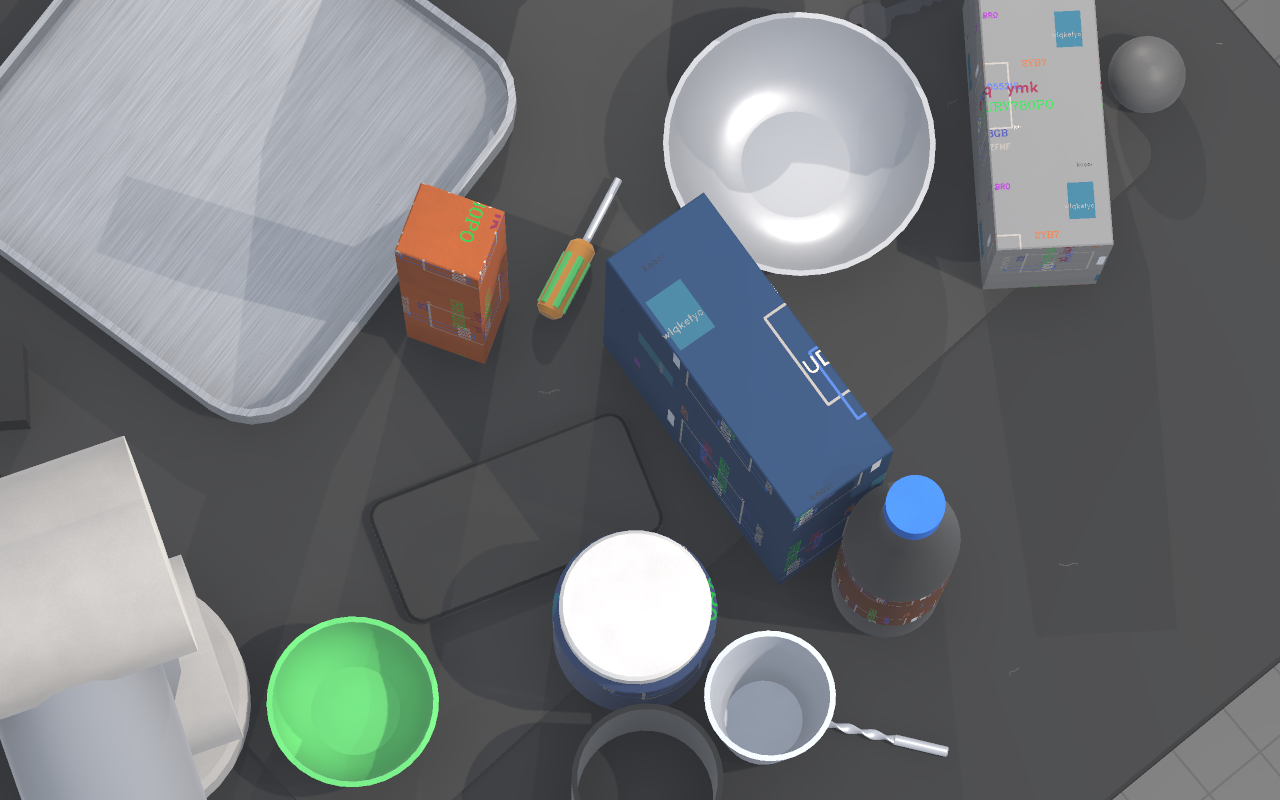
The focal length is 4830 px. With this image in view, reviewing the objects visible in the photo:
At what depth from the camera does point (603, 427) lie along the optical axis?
8.692 feet

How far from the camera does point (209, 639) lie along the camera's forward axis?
2.526 m

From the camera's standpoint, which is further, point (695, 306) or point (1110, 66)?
point (1110, 66)

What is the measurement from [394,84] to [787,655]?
398mm

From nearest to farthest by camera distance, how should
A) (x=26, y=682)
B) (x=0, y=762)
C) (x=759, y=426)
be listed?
1. (x=26, y=682)
2. (x=759, y=426)
3. (x=0, y=762)

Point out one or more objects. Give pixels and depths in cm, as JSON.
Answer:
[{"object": "key", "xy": [883, 16], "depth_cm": 270.5}, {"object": "jar", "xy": [634, 620], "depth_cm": 253.5}]

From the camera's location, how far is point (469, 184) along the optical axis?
8.768ft

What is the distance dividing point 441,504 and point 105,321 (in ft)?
0.688

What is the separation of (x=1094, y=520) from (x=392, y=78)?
1.511 feet

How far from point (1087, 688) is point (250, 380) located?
1.603 ft

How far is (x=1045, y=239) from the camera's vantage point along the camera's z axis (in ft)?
8.492

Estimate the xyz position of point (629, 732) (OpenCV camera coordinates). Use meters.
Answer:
(-0.006, 0.180, 2.620)

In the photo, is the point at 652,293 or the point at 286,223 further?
the point at 286,223

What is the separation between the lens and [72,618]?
2.101 m

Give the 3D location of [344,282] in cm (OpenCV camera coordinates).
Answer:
(-16.3, -6.5, 267.0)

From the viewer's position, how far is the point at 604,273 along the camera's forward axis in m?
2.676

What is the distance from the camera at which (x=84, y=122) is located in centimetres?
268.7

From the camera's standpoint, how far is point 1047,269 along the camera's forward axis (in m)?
2.637
